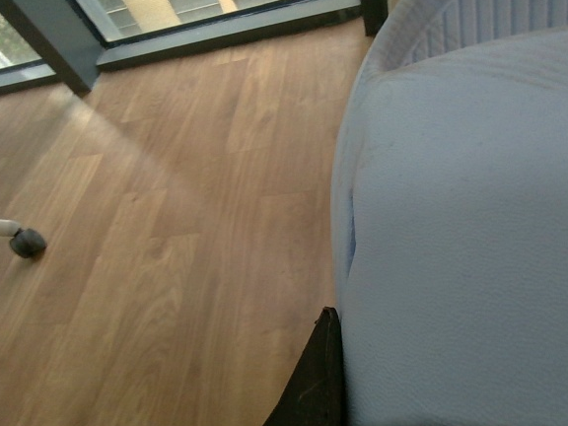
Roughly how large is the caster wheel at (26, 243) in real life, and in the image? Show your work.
True size ~ 5.4 cm
Opposite edges: (17, 253), (37, 233)
Apparent size = sqrt((37 - 17)**2 + (253 - 233)**2) = 28 px
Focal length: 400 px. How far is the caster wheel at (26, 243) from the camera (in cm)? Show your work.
Depth = focal length * true size / apparent size = 400 * 5.4 / 28 = 77.1 cm
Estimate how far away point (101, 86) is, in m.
1.122
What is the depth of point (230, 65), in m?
0.992
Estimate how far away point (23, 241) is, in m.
0.786
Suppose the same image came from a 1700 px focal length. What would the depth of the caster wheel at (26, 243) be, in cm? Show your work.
Depth = focal length * true size / apparent size = 1700 * 5.4 / 28 = 327.9 cm
